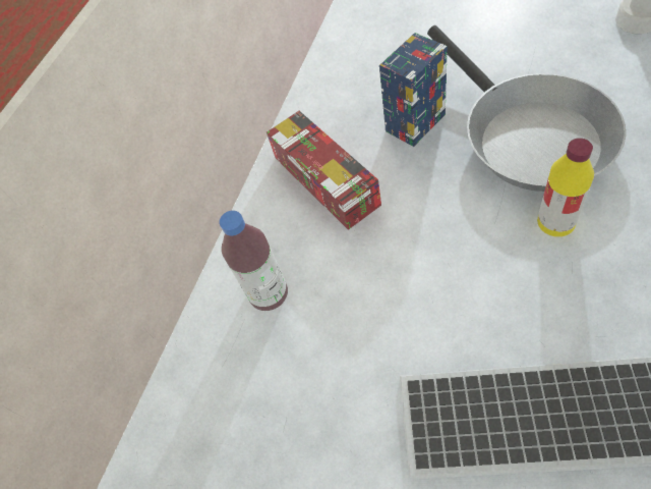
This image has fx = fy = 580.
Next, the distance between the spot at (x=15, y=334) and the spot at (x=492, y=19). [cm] 101.5
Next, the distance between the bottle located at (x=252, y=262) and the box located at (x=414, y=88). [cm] 37.7
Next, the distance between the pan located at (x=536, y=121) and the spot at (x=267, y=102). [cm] 74.5
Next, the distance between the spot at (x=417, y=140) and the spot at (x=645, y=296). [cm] 42.8
